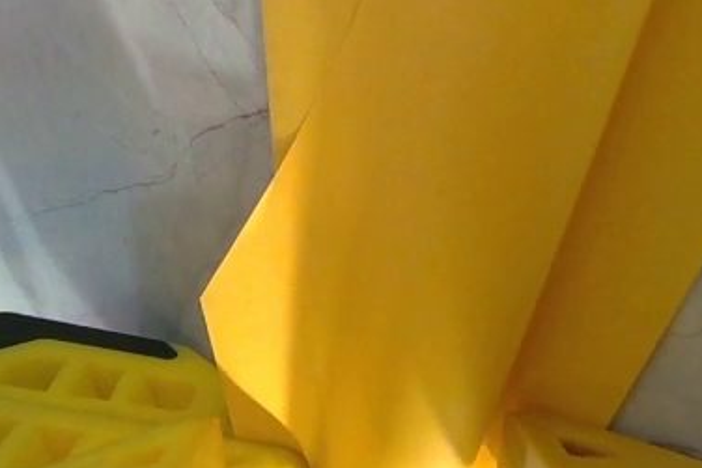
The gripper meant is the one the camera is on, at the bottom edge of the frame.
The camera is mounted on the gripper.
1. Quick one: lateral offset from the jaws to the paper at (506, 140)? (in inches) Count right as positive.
0.6
